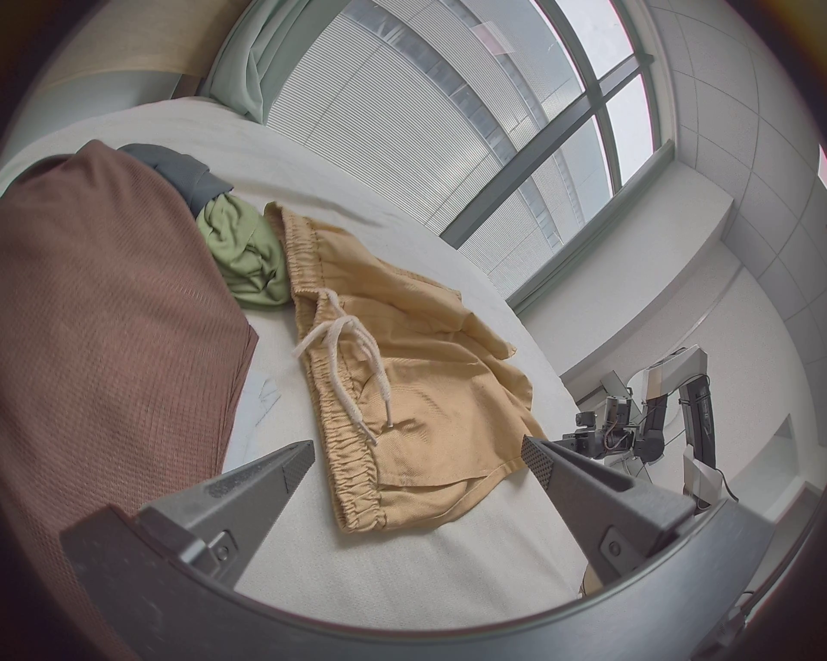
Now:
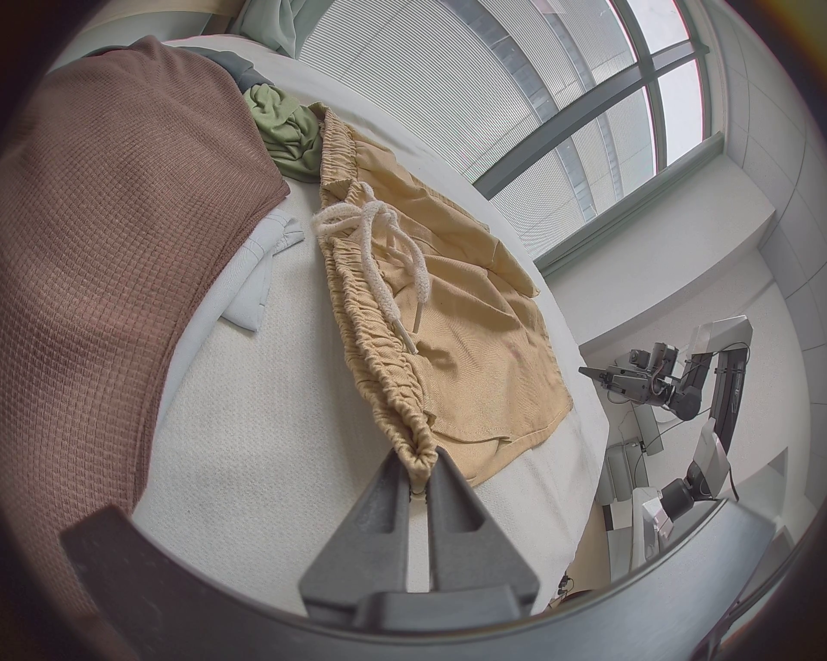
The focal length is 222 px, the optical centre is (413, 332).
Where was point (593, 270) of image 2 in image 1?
[565, 298]
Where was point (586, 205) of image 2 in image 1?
[550, 233]
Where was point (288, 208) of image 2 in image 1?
[261, 360]
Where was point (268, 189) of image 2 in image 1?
[238, 353]
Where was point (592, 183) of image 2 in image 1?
[552, 210]
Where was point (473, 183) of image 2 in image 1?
[440, 235]
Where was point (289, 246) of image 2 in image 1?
[268, 409]
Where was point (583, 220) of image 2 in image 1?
[550, 253]
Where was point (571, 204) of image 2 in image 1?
[536, 233]
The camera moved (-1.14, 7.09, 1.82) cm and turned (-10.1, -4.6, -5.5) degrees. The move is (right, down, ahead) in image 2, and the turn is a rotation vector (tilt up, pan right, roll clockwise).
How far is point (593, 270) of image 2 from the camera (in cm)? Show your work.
Match in image 1: (565, 298)
Lens distortion: too large to triangulate
Depth by eye ~ 149.3 cm
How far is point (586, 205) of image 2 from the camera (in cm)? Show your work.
Match in image 1: (550, 233)
Lens distortion: too large to triangulate
Depth by eye ~ 125.9 cm
